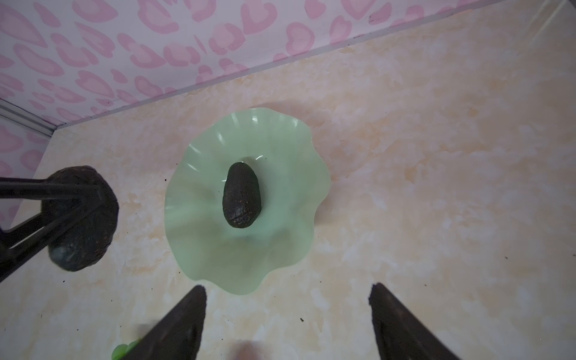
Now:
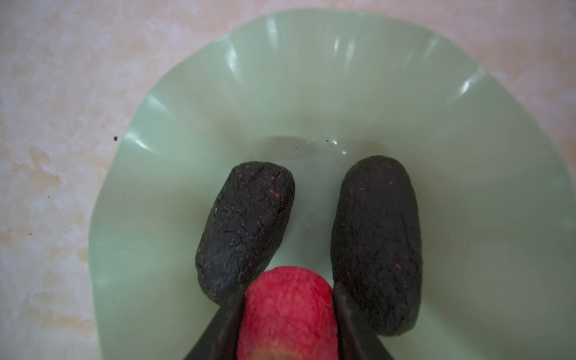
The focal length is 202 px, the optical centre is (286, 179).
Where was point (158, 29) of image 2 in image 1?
[183, 129]
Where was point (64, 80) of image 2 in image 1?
[144, 160]
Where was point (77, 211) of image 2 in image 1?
[148, 216]
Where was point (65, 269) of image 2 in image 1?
[142, 245]
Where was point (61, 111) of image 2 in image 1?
[142, 174]
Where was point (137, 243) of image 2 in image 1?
[173, 204]
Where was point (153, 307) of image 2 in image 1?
[179, 227]
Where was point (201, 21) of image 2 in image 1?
[201, 121]
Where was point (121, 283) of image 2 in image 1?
[168, 218]
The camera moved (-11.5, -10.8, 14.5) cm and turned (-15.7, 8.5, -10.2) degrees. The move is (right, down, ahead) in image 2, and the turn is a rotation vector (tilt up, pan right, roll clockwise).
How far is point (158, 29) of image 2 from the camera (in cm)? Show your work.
In image 1: (183, 129)
Lens distortion: small, but non-square pixels can throw off triangulation
Depth by eye ~ 19.1 cm
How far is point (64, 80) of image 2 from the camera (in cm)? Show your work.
In image 1: (144, 160)
Lens distortion: small, but non-square pixels can throw off triangulation
Depth by eye ~ 19.6 cm
